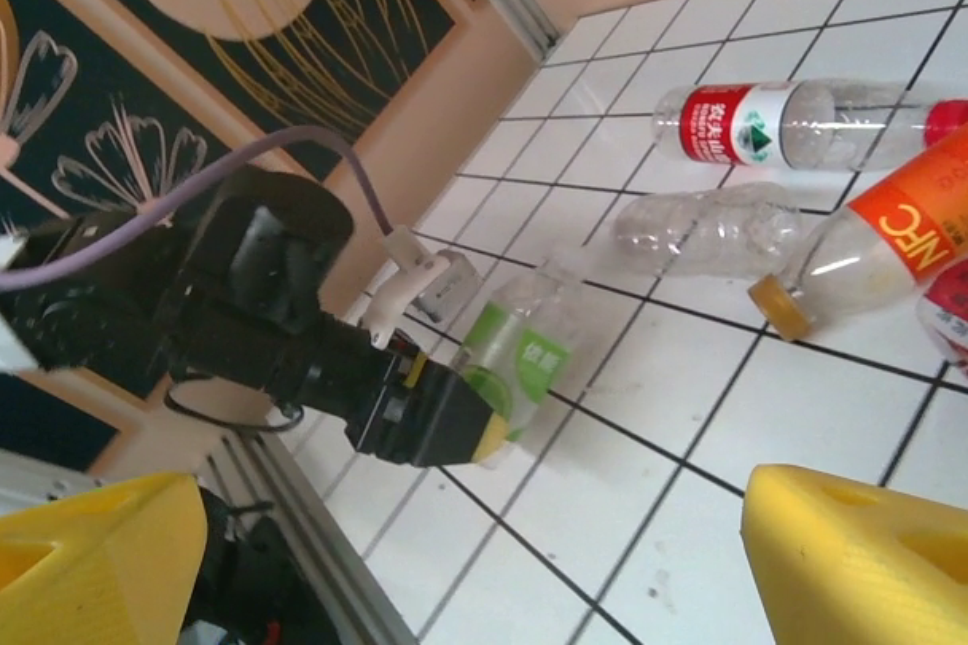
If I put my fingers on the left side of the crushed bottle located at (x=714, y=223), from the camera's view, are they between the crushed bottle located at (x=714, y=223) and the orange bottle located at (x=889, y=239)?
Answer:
no
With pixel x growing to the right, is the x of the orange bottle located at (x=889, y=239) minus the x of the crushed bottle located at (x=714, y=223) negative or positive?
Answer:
positive
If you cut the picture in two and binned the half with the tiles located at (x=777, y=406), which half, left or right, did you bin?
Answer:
right
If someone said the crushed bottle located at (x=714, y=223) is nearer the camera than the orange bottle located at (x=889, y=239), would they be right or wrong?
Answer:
wrong
